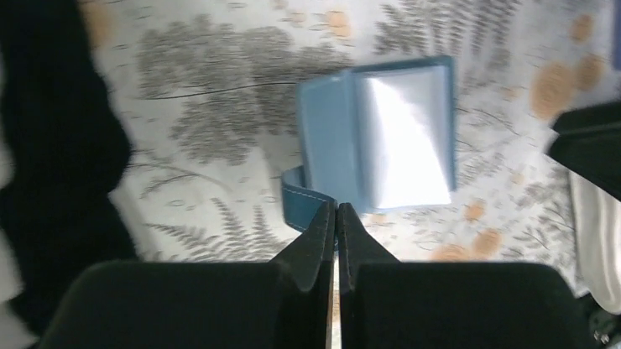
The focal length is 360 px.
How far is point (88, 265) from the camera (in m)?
0.153
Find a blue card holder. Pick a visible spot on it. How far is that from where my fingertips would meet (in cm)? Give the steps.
Where the fingertips would meet: pixel (338, 205), depth: about 14.9 cm
Blue card holder: pixel (375, 109), depth: about 24.1 cm
Forward = object depth - fingertip depth = 24.1 - 14.9 = 9.2 cm
Right of the fingertips: about 2.3 cm
Down from the fingertips: about -5.2 cm
Total distance = sqrt(forward^2 + right^2 + down^2) = sqrt(9.2^2 + 2.3^2 + (-5.2)^2) = 10.8 cm
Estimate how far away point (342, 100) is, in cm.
23.3
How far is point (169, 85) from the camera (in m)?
0.207
